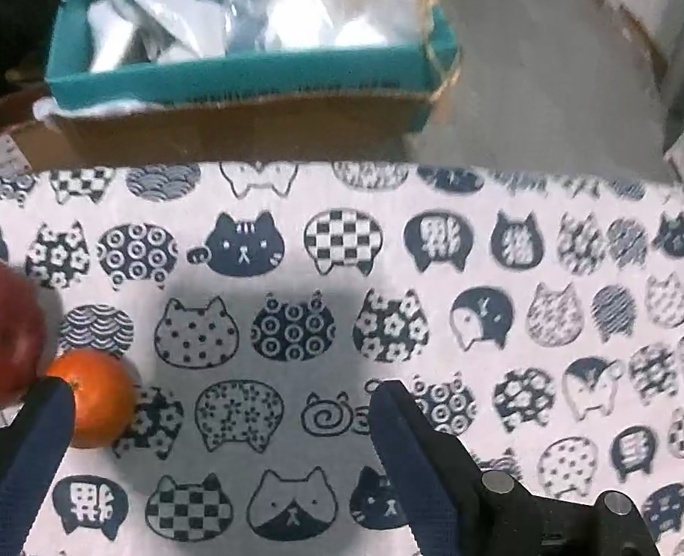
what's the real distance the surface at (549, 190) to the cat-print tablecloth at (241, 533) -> 25.5 cm.
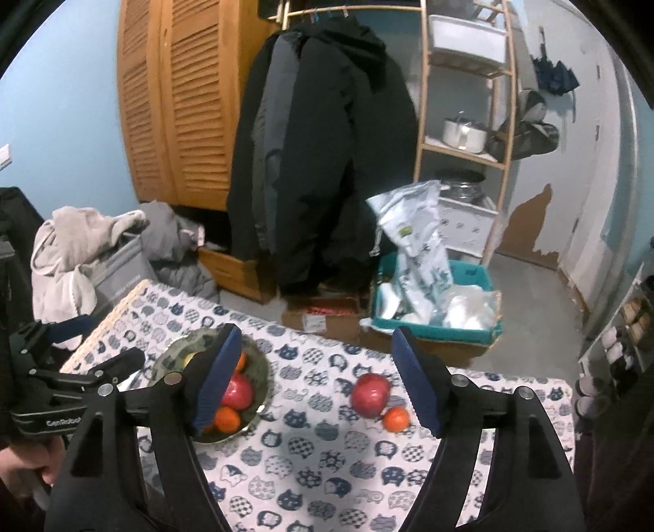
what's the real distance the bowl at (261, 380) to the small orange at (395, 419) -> 23.9 cm.
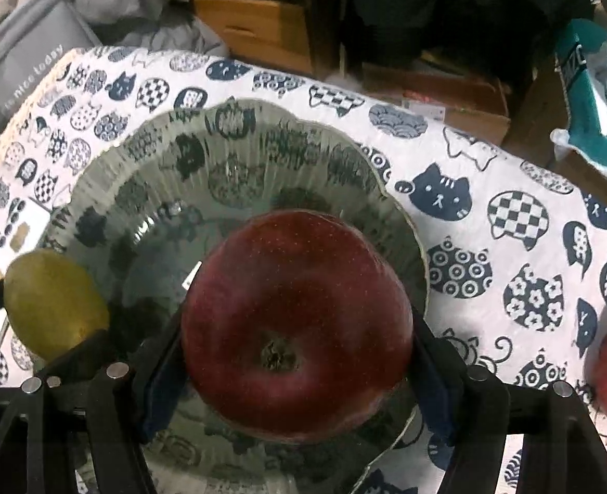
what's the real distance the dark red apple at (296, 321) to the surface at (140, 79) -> 29.8 cm.
